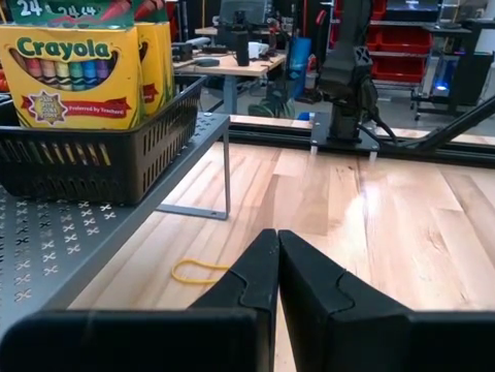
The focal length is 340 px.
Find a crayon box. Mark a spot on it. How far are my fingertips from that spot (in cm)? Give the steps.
Where the fingertips would meet: at (279, 247), depth ~ 11.0 cm
Crayon box: at (70, 66), depth ~ 18.9 cm
Forward = object depth - fingertip depth = 18.9 - 11.0 = 7.9 cm
Right of the fingertips ~ -11.1 cm
Down from the fingertips ~ -8.9 cm
Straight-line distance = sqrt(forward**2 + right**2 + down**2) = sqrt(7.9**2 + (-11.1)**2 + (-8.9)**2) = 16.3 cm
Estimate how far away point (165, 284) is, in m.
0.336
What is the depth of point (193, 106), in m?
0.283
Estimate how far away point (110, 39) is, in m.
0.184
